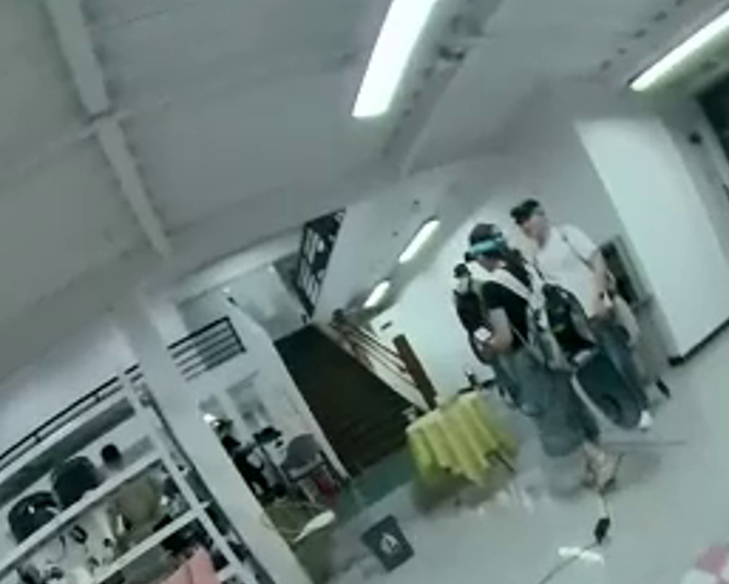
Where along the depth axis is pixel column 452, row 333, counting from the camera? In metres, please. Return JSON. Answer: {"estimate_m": 5.26}
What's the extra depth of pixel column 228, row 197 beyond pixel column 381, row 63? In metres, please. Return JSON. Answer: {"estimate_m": 1.25}
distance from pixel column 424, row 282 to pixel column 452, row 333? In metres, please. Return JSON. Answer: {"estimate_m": 0.82}
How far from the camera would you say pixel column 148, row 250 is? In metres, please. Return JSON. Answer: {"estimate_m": 3.39}
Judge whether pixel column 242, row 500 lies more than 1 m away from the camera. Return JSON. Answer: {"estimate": true}
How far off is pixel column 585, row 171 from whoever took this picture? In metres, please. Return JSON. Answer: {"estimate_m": 3.50}
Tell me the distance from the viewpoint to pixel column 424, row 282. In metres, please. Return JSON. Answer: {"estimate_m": 5.71}
